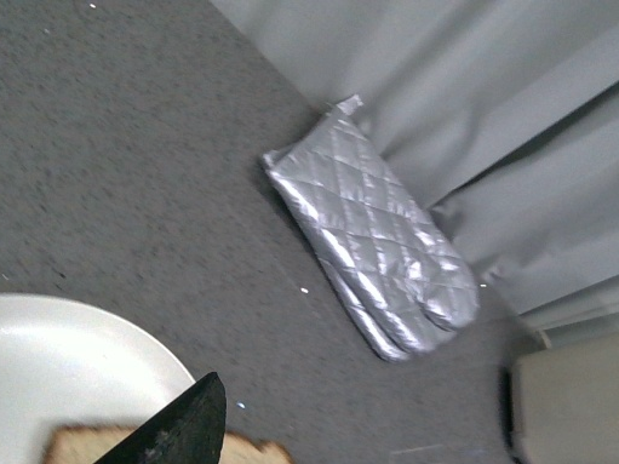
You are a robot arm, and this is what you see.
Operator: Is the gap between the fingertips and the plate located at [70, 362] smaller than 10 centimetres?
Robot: no
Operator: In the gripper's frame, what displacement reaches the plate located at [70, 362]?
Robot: left: 17.0 centimetres, down: 8.8 centimetres, forward: 12.1 centimetres
